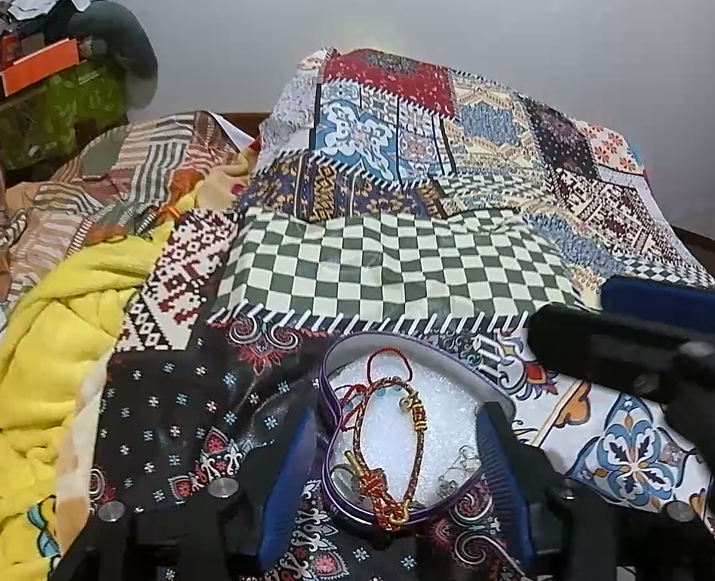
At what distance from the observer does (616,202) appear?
1.893 ft

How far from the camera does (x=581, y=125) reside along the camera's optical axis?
69.9 centimetres

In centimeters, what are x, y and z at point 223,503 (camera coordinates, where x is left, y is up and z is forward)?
(2.9, -4.4, 7.1)

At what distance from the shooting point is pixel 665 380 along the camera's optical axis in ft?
0.21

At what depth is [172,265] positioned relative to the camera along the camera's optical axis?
0.942 feet

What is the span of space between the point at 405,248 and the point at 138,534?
262mm

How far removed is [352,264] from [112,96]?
1513mm

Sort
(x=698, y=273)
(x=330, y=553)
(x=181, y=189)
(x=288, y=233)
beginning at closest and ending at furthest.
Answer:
(x=330, y=553)
(x=288, y=233)
(x=698, y=273)
(x=181, y=189)

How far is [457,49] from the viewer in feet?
3.94

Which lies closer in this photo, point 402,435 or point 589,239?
point 402,435

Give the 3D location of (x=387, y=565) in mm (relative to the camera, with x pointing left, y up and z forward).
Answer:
(-10, -122, 145)

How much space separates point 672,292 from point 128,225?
0.71 m

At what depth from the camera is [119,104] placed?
4.092 ft

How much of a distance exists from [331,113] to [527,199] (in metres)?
0.28

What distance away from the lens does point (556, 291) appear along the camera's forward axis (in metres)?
0.26

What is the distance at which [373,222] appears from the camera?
31.0 centimetres

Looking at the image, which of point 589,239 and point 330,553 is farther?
point 589,239

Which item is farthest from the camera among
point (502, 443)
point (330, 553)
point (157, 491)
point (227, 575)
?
point (157, 491)

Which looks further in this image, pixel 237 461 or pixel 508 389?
pixel 508 389

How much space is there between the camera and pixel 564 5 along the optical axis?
99.6 centimetres

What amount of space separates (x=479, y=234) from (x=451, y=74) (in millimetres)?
554

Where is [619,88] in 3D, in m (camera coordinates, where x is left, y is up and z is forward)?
(-1.017, 0.838, 1.174)

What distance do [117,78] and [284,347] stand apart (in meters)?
1.58
